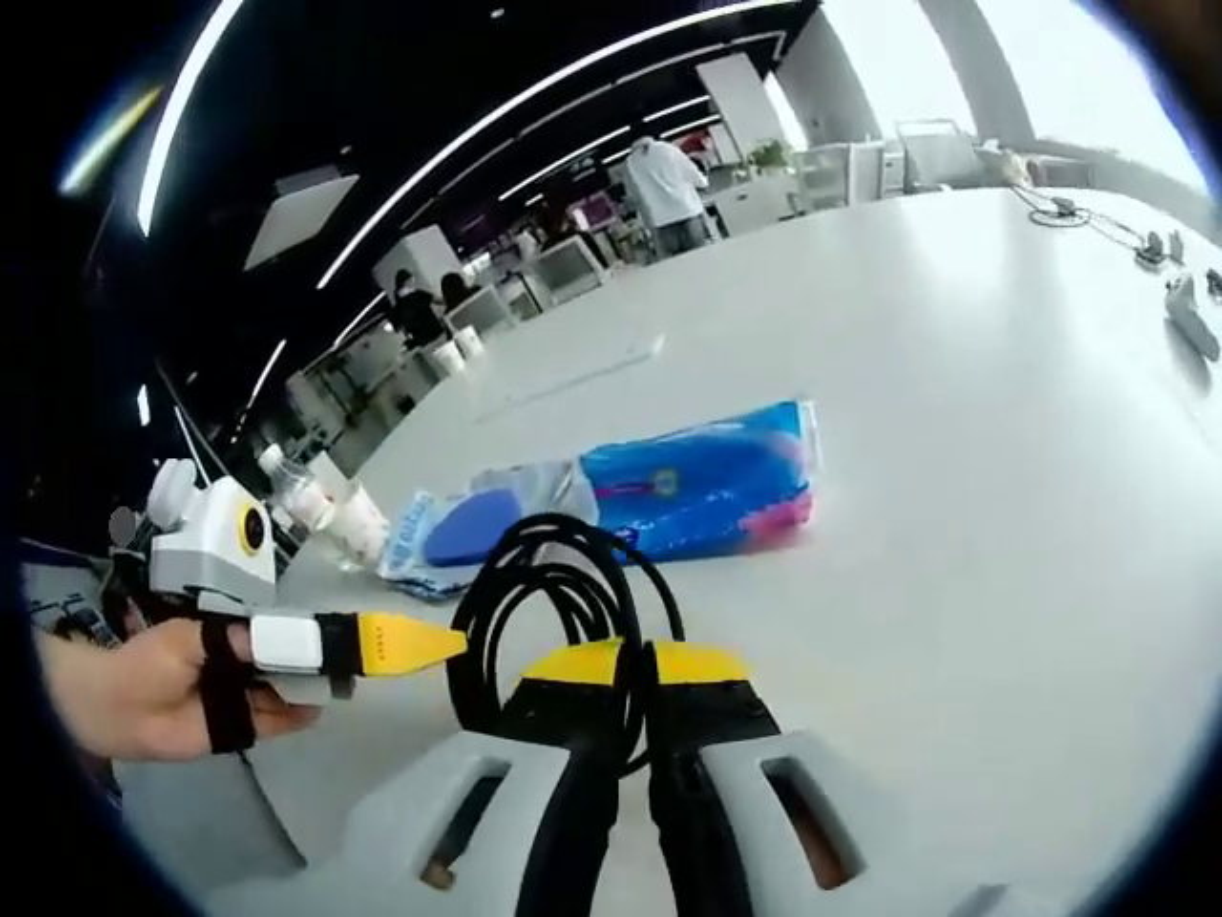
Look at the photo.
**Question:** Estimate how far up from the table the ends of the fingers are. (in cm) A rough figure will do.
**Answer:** about 4 cm

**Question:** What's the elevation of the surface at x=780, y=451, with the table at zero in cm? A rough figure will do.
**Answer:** about 2 cm

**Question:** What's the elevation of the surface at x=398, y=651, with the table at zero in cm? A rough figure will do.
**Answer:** about 7 cm

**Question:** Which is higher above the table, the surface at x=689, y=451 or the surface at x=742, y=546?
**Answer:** the surface at x=689, y=451

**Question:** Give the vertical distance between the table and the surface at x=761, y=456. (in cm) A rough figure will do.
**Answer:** about 2 cm

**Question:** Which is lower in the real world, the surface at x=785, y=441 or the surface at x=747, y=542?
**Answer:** the surface at x=747, y=542

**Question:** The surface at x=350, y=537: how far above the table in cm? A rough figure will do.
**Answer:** about 5 cm

